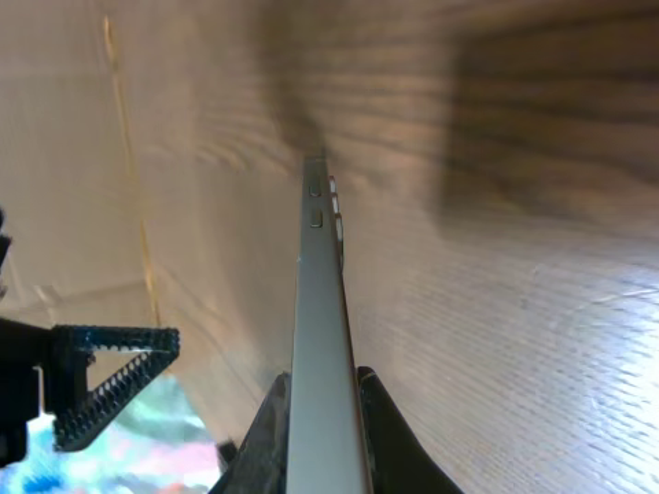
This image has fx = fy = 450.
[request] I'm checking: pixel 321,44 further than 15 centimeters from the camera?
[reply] yes
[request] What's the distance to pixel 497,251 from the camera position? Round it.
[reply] approx. 18 centimeters
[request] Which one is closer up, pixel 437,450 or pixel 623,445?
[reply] pixel 623,445
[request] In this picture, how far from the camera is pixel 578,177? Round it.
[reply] approx. 15 centimeters
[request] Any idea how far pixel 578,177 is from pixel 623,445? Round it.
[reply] approx. 9 centimeters
